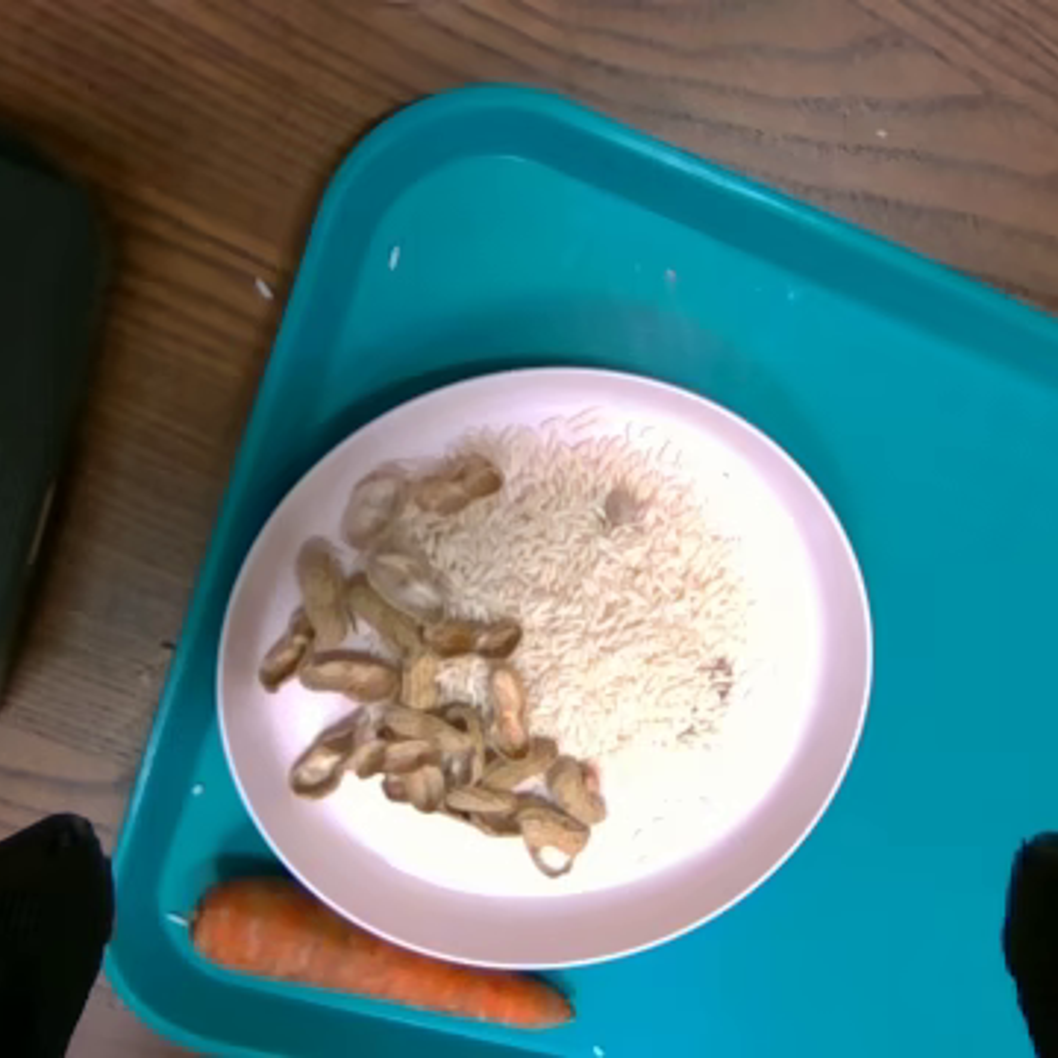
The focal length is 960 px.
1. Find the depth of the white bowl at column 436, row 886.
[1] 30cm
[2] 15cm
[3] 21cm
1
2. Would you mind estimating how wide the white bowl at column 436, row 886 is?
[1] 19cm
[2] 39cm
1
